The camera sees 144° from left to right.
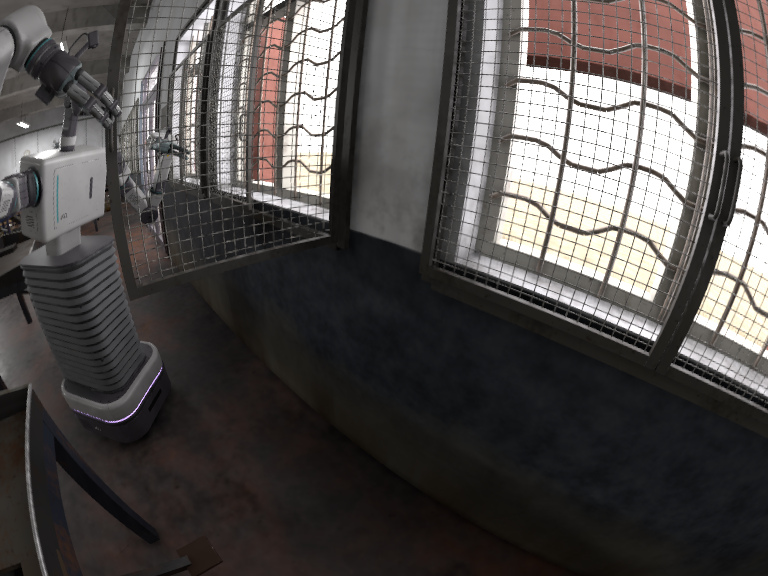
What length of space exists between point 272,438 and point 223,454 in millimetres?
228

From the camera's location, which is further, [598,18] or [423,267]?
[598,18]

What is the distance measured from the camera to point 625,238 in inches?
287.08

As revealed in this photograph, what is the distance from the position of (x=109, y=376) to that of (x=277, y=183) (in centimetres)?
106.2

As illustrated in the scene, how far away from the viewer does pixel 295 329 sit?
46.61 inches

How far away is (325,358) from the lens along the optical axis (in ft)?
3.60

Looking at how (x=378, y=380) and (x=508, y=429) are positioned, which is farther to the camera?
(x=378, y=380)

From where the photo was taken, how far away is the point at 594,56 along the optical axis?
1.37 metres

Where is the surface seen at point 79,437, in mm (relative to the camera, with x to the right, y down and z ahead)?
(-1442, 708, 804)

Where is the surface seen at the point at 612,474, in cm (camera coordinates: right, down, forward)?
(54.2, 44.2, 48.8)

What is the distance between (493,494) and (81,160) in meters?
1.73

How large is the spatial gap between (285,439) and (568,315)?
1154mm

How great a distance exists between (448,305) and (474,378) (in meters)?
0.19

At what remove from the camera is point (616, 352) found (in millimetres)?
420

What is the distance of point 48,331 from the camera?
69.5 cm

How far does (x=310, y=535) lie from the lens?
777 millimetres

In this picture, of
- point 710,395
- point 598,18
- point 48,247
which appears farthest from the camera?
point 598,18

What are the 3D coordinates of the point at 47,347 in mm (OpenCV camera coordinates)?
(-2400, 424, 1196)

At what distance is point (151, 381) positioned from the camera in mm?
1049

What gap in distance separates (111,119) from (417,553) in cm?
133.8

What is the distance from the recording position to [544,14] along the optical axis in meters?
1.44

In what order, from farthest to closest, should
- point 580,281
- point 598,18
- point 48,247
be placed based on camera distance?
1. point 598,18
2. point 48,247
3. point 580,281

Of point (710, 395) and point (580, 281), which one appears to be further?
point (580, 281)
